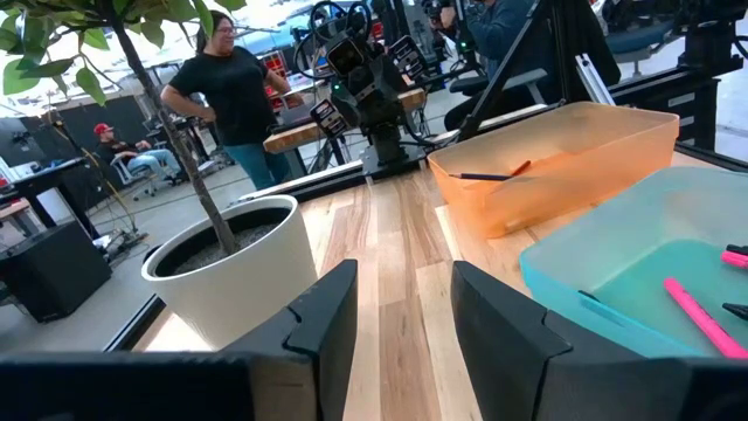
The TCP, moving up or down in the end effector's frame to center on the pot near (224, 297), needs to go 9.5 centimeters down.
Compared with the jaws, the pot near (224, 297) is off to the left.
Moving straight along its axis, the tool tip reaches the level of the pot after 13.9 centimeters.
